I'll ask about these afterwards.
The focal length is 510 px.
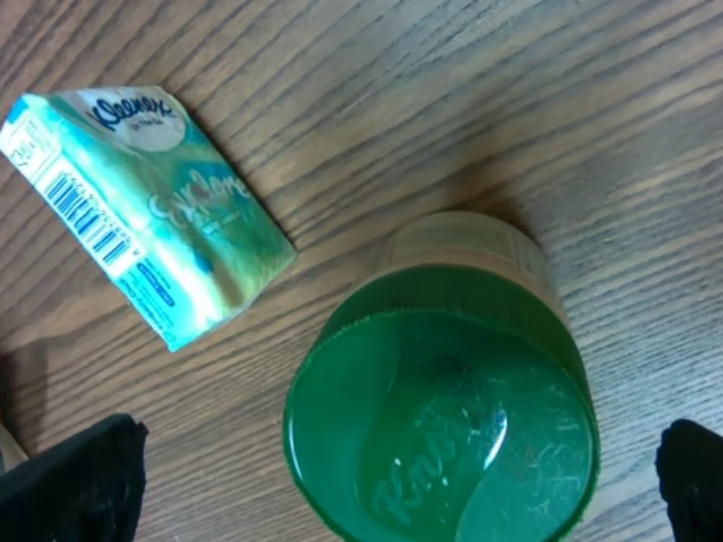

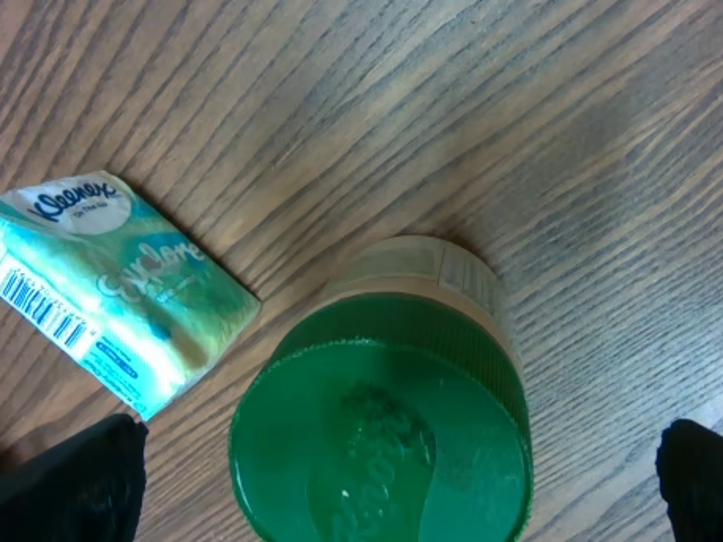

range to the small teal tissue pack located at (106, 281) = 145 millimeters
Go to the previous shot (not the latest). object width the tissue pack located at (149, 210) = 51 millimeters
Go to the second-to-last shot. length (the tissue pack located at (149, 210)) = 75 millimeters
